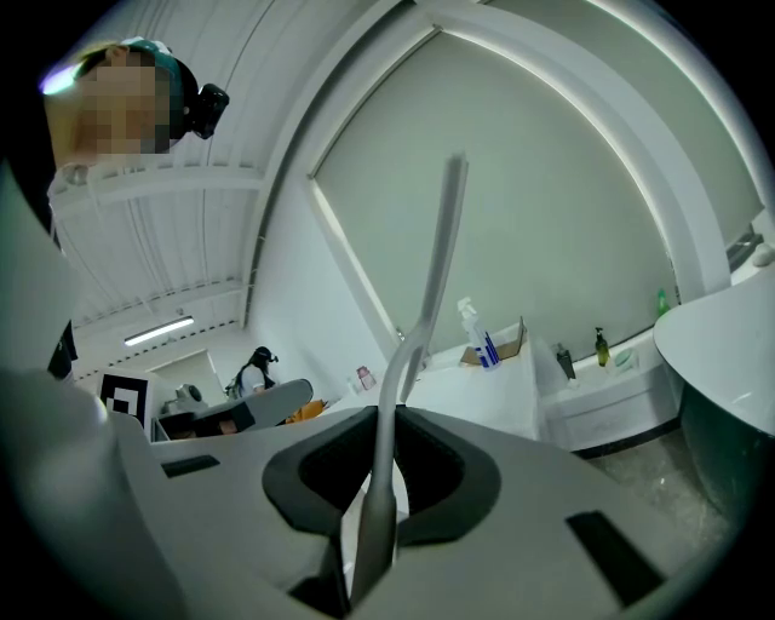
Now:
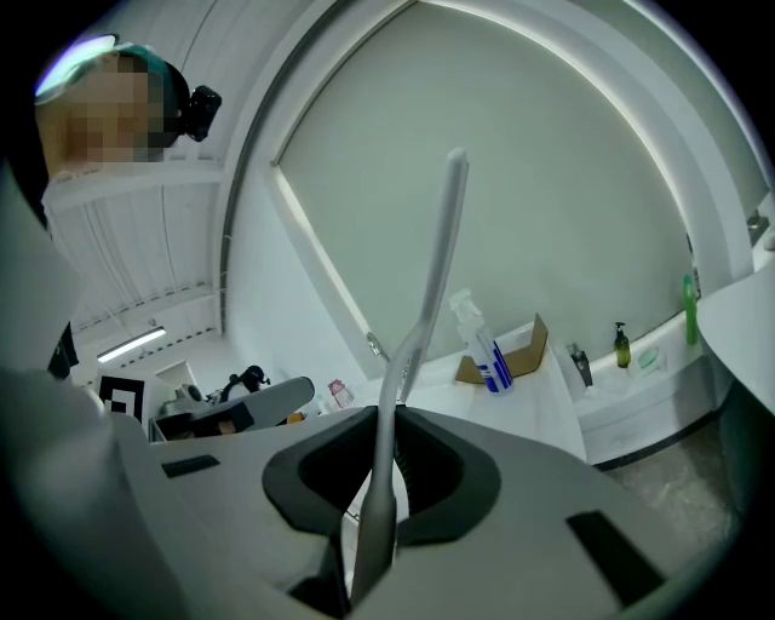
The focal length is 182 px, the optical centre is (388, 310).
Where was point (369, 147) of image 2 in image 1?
[399, 173]
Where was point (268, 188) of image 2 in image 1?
[306, 197]
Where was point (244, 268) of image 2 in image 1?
[276, 266]
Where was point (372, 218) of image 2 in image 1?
[399, 234]
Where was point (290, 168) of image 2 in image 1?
[325, 182]
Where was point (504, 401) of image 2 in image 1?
[491, 372]
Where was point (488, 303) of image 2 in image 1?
[489, 307]
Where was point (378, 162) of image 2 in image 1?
[406, 188]
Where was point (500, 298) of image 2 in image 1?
[499, 304]
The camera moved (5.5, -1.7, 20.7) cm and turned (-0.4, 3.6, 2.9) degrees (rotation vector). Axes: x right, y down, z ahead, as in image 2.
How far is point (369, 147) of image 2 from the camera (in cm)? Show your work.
Same point in image 1: (399, 173)
Lens distortion: too large to triangulate
Estimated depth ~ 71.8 cm
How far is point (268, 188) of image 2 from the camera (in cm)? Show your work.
Same point in image 1: (306, 197)
Lens distortion: too large to triangulate
Estimated depth ~ 97.5 cm
